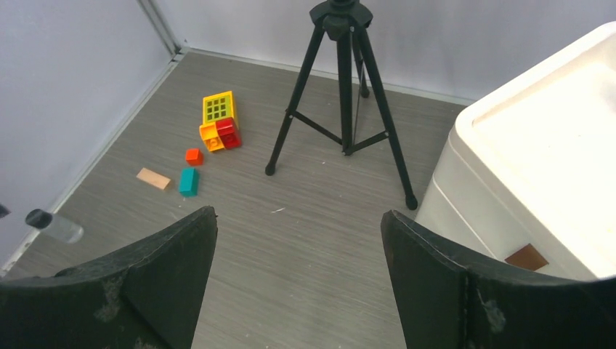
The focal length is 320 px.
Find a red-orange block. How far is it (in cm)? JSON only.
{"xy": [227, 131], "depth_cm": 59.1}
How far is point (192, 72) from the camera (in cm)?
77.3
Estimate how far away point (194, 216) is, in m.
0.128
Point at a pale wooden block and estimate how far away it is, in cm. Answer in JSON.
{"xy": [148, 176], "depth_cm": 61.6}
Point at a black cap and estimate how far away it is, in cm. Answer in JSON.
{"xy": [39, 218], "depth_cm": 51.0}
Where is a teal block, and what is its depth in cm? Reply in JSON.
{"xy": [189, 178], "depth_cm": 58.6}
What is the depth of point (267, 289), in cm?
49.0
